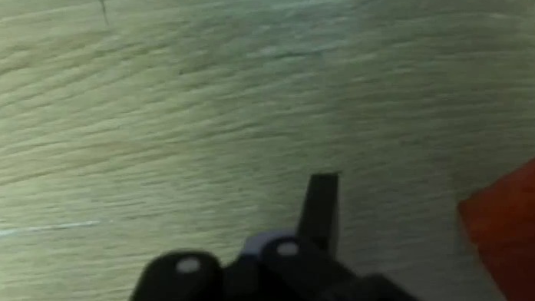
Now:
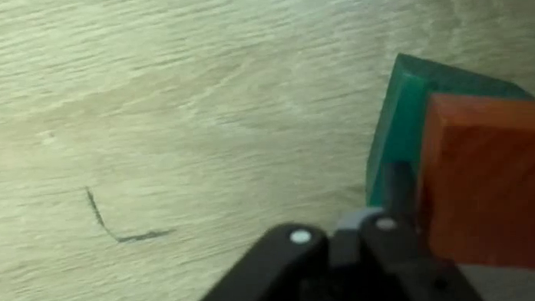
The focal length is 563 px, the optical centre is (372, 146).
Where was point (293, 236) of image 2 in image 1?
on the gripper
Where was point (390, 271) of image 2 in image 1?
on the gripper
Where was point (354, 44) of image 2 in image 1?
out of view
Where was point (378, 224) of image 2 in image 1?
on the gripper
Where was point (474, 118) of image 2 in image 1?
moved
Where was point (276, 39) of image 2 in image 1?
out of view
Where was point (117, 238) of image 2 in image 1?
out of view
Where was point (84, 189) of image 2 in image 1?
out of view
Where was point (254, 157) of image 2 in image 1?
out of view
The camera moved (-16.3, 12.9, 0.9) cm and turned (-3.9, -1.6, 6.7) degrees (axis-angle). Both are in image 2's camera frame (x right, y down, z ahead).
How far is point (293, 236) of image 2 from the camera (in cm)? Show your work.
Match in image 1: it moves with the camera, so can't triangulate
Depth ≈ 11.7 cm
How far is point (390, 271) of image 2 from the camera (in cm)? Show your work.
Match in image 1: it moves with the camera, so can't triangulate
Depth ≈ 10.3 cm
